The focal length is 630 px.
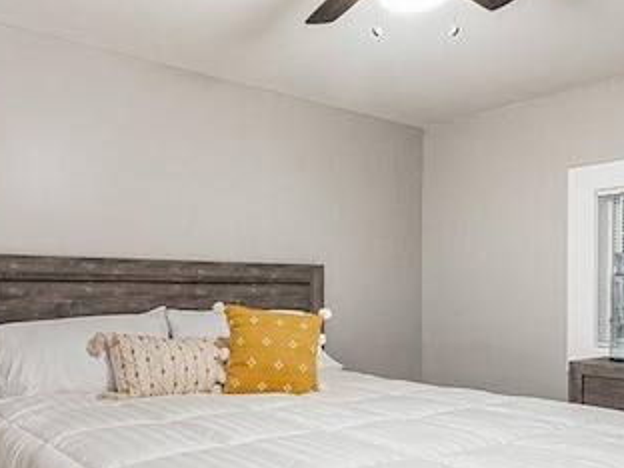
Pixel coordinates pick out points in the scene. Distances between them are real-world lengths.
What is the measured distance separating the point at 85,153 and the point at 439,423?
2.02 m

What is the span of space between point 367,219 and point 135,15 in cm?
214

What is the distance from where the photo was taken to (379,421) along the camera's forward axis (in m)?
2.09

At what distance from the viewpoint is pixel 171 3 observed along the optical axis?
263 cm

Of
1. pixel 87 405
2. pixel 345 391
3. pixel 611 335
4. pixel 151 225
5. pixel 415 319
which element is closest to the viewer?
pixel 87 405

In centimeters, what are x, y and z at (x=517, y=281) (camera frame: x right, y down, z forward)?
(128, 31, 421)

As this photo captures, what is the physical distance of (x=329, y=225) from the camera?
412 centimetres

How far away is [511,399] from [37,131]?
2339 millimetres

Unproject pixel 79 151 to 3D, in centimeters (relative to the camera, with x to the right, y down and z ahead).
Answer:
(-113, -40, 295)

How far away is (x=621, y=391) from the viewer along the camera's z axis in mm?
3330

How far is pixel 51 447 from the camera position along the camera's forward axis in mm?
1714

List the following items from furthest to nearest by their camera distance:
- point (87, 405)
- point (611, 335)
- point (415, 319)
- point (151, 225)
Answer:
1. point (415, 319)
2. point (611, 335)
3. point (151, 225)
4. point (87, 405)

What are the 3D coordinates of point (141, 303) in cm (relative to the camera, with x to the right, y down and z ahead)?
(-86, 35, 307)

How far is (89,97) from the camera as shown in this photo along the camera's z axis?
301 centimetres

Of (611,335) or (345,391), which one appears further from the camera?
(611,335)

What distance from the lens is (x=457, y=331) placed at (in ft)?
14.7

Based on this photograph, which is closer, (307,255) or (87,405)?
(87,405)

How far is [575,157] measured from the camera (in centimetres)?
398

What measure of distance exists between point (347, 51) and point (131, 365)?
1.87m

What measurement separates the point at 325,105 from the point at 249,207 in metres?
0.91

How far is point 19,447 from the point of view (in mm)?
1828

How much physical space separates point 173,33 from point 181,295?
50.6 inches

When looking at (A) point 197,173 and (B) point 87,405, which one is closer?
(B) point 87,405
